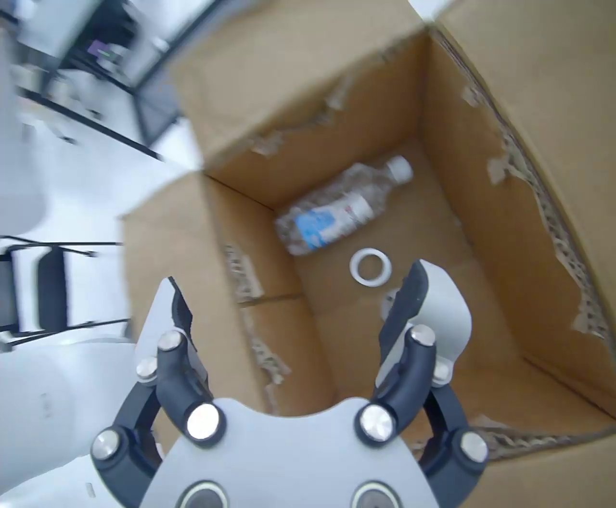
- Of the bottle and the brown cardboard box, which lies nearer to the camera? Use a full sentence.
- The nearer to the camera, of the bottle and the brown cardboard box, is the brown cardboard box.
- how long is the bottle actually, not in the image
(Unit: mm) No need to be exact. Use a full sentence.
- The length of the bottle is about 187 mm.
